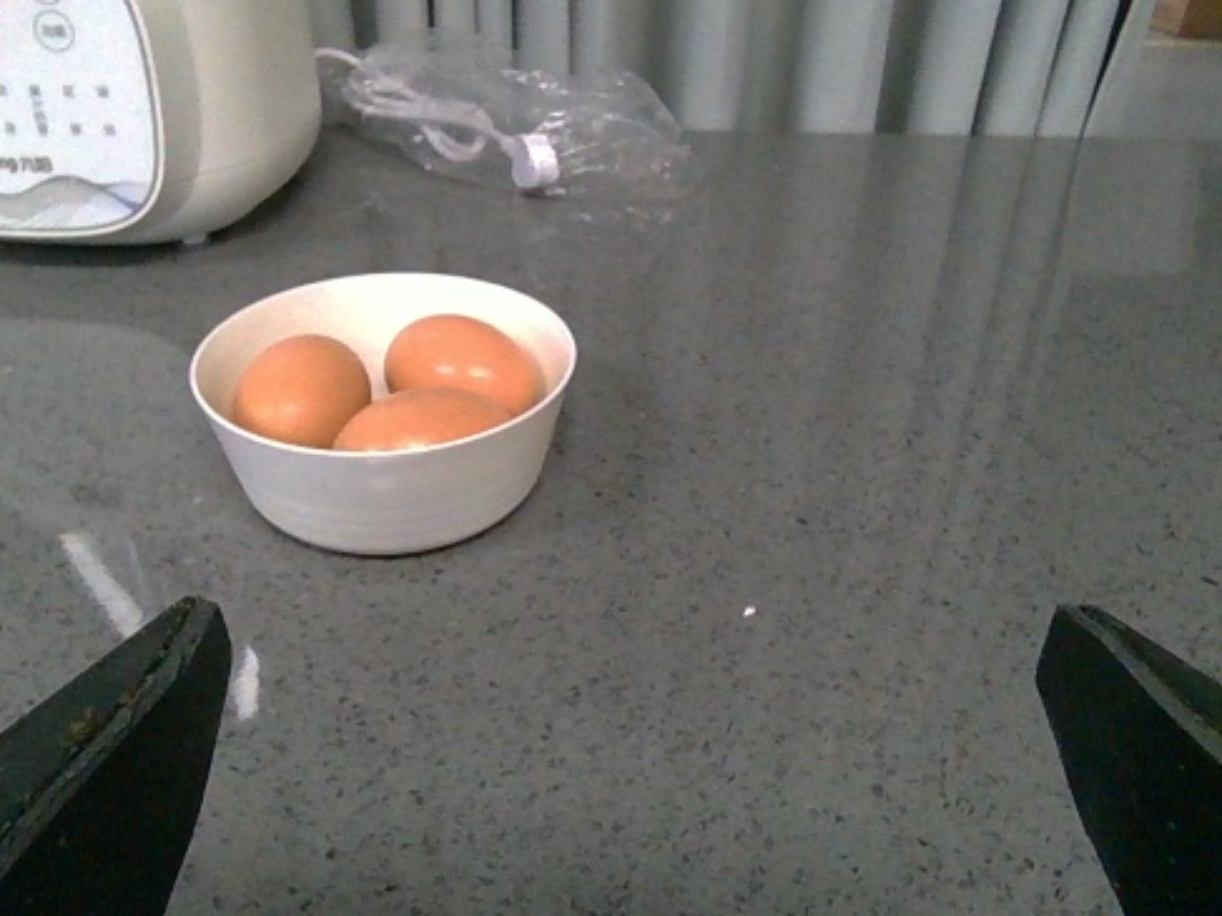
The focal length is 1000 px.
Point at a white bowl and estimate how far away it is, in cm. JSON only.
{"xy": [415, 500], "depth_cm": 27.9}
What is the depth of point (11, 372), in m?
0.398
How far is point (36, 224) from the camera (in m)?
0.461
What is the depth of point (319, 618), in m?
0.278
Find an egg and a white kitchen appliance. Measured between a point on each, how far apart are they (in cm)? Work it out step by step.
Egg: at (442, 350), depth: about 32.9 cm
White kitchen appliance: at (63, 31), depth: about 41.6 cm
Difference in the image plane: about 21.8 cm
Depth difference = 41.6 - 32.9 = 8.7 cm
Distance = sqrt(difference in the image plane^2 + depth difference^2) = sqrt(21.8^2 + 8.7^2) = 23.5 cm
